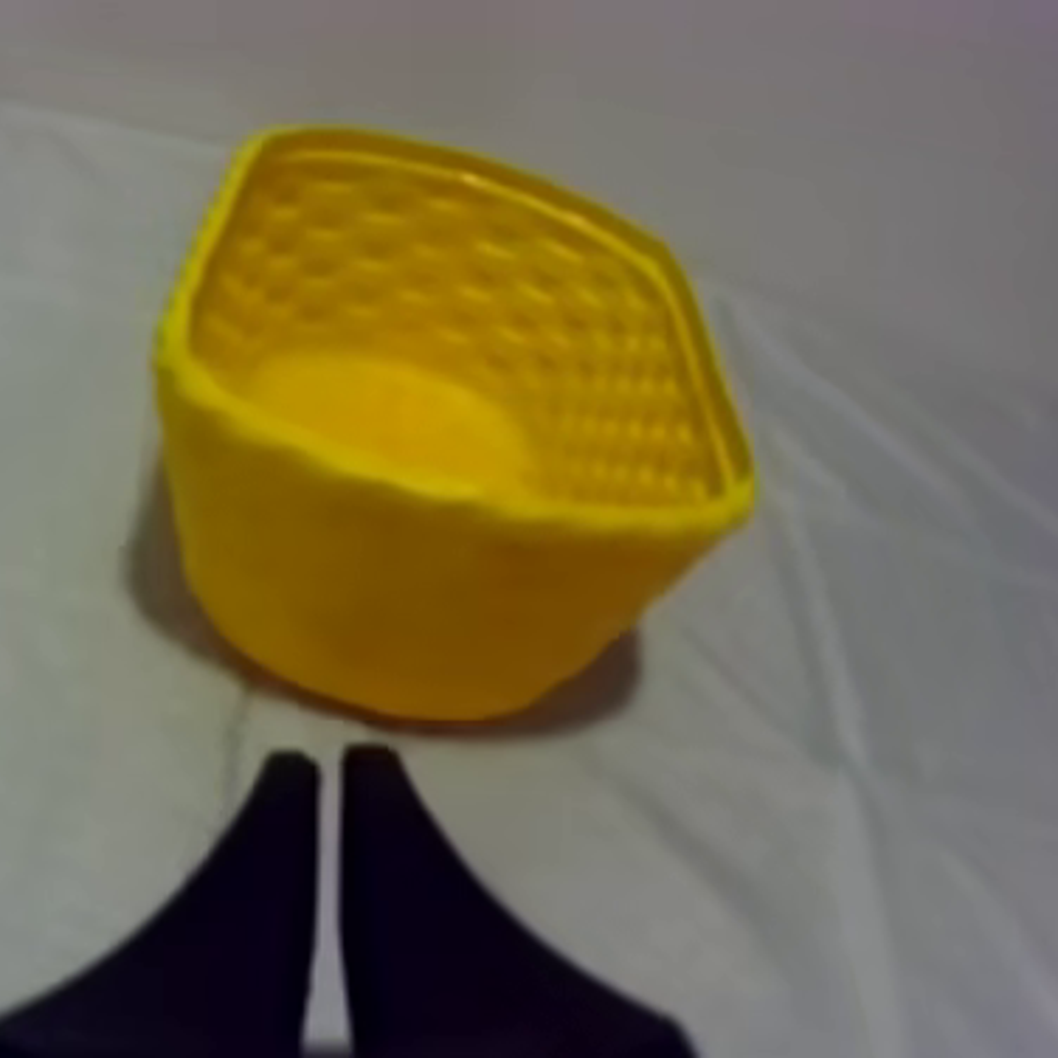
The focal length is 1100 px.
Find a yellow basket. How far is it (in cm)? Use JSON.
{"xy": [465, 527], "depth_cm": 27.4}
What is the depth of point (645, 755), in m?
0.367
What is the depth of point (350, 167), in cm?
42.5
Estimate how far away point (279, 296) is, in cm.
45.2
